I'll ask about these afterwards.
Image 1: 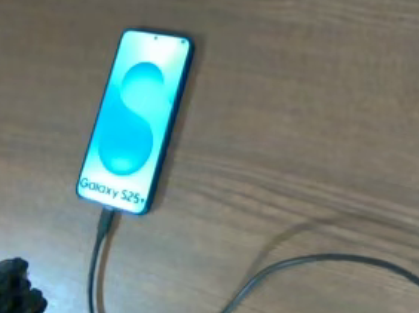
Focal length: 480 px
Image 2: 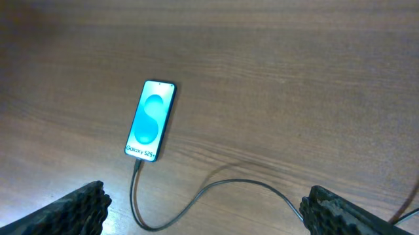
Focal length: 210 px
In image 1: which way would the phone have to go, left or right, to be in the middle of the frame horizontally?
right

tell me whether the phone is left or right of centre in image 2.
left

